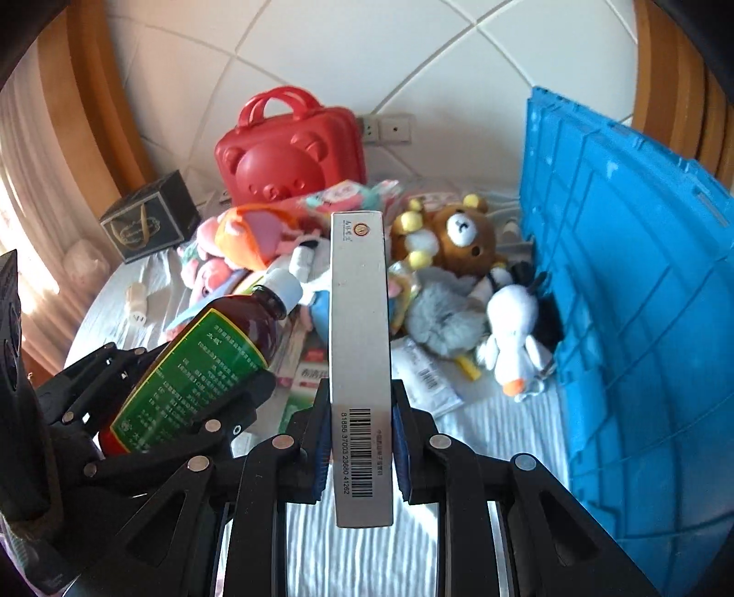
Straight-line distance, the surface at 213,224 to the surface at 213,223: 0.4 centimetres.
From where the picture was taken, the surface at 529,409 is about 28.7 centimetres away.
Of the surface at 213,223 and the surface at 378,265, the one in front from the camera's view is the surface at 378,265.
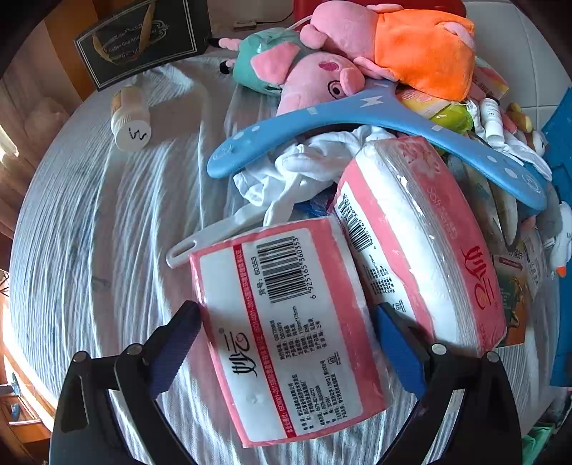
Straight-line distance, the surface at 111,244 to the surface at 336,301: 19.3 centimetres.
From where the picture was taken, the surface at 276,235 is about 10.9 centimetres away.
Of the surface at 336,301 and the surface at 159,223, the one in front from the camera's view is the surface at 336,301.
